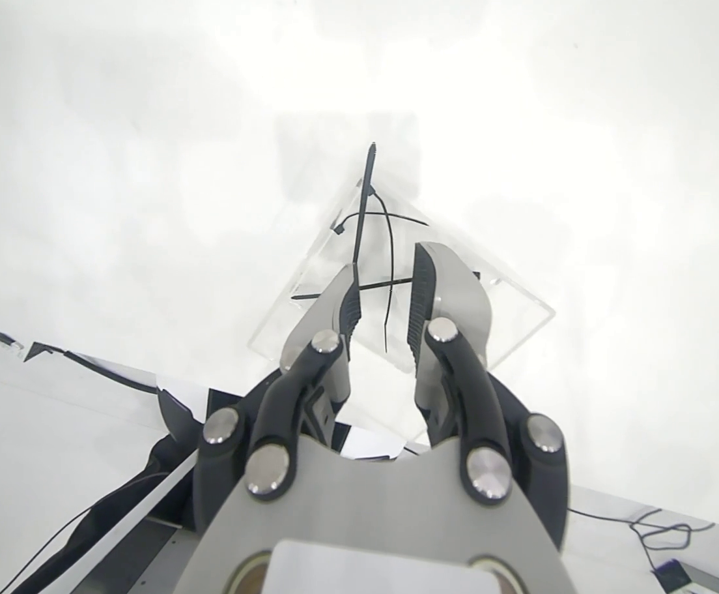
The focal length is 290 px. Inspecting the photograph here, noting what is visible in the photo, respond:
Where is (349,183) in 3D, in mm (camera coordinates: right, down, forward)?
(-5, -56, 137)

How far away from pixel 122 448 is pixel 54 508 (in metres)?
0.721

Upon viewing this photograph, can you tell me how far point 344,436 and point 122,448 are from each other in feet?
4.320

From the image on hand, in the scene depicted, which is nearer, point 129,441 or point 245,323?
point 245,323

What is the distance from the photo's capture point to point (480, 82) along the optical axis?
0.109 metres

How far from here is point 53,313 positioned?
0.199 meters

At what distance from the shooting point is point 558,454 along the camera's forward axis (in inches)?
2.58

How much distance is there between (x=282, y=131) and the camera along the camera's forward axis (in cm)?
13.1

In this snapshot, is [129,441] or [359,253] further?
[129,441]

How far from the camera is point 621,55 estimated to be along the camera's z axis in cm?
9.8

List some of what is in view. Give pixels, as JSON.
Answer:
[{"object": "clear tray", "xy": [523, 297]}]

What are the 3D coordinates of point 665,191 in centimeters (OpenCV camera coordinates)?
(14.0, -4.8, 11.8)

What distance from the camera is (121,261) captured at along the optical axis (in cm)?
17.6

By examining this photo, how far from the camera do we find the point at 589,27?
0.095m

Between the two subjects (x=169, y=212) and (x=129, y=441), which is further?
(x=129, y=441)

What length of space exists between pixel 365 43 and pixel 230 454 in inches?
5.86

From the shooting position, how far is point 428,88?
0.372 feet

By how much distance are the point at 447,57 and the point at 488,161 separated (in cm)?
4.6
